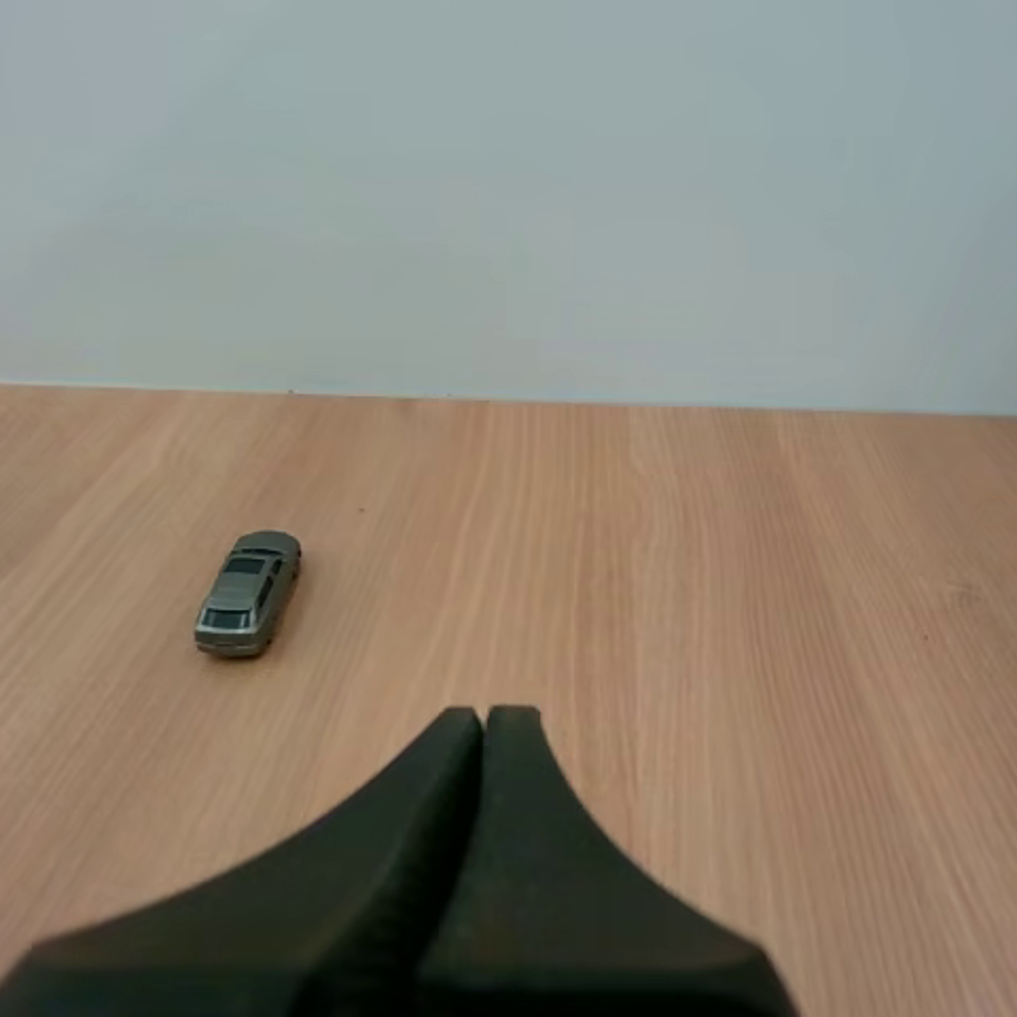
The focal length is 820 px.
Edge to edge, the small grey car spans 27 millimeters.
